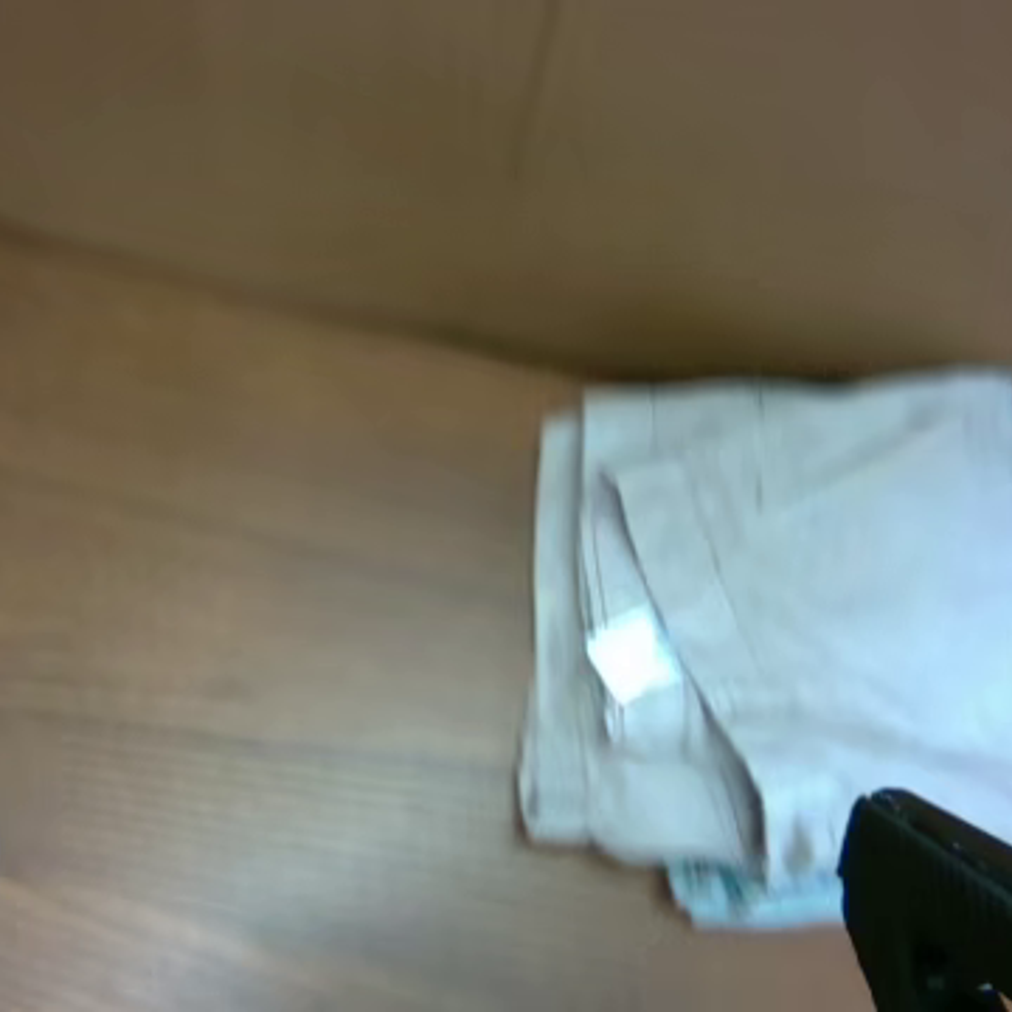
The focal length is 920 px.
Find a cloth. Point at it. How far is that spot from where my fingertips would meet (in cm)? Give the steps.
Where the fingertips would meet: pixel (411, 837), depth ≈ 9.5 cm
Cloth: pixel (805, 650), depth ≈ 44.9 cm
Ahead = object depth - fingertip depth = 44.9 - 9.5 = 35.4 cm
Right of the fingertips ≈ 19.4 cm
Down from the fingertips ≈ 3.9 cm
Straight-line distance = √(ahead² + right² + down²) = √(35.4² + 19.4² + 3.9²) = 40.6 cm
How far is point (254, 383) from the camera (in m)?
0.587
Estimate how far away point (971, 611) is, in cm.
44.8
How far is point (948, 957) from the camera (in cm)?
7.9
